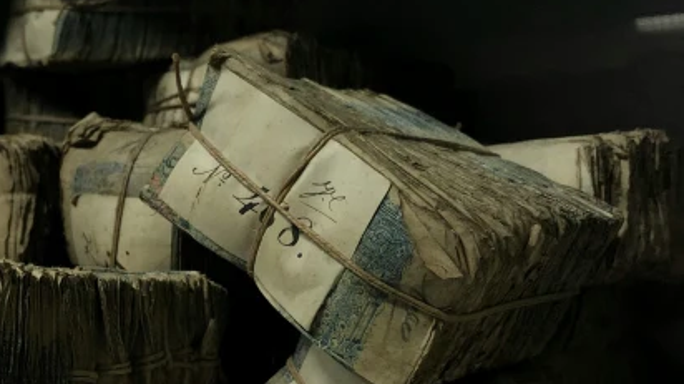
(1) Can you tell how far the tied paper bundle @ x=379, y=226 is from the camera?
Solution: 79.4 centimeters
